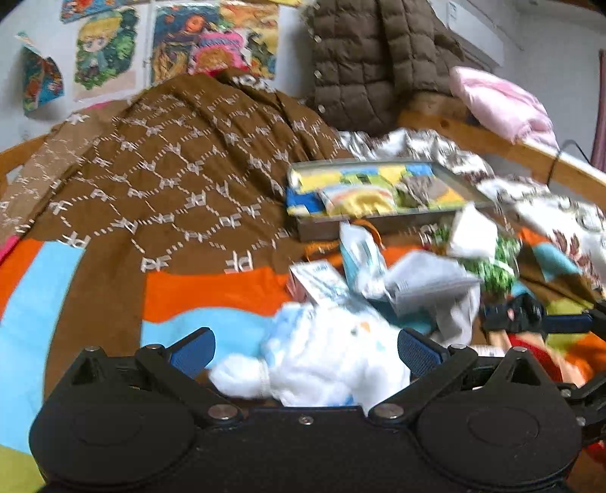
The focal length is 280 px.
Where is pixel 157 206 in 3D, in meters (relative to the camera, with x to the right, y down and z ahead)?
(-0.229, -0.088, 0.391)

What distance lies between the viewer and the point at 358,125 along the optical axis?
868 millimetres

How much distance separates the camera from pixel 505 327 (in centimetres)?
26.3

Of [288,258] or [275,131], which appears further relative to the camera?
[275,131]

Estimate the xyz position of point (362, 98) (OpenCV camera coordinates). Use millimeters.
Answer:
(185, -538, 809)

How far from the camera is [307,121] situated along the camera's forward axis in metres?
0.660

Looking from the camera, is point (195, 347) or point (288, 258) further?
point (288, 258)

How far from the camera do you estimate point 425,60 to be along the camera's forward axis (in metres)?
0.625

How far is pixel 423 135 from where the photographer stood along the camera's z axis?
2.256 ft

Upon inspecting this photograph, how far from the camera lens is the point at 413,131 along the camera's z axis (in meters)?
0.748

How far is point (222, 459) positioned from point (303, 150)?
2.194 ft

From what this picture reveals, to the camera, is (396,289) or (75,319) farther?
(396,289)

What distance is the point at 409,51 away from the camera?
63.4 cm

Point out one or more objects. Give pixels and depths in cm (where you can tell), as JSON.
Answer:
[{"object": "white fluffy sock", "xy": [330, 364], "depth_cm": 17.6}, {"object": "grey cloth", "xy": [428, 281], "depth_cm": 25.8}, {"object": "metal tray", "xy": [379, 224]}, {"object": "brown patterned quilt", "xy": [182, 171], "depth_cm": 47.1}, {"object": "brown puffer jacket", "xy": [371, 65], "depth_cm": 77.5}, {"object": "wooden rail", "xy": [492, 144], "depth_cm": 57.5}]

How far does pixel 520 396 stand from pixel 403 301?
0.712ft

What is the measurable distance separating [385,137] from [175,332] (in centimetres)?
81.3

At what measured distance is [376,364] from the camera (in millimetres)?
185

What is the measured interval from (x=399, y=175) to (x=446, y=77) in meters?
0.546
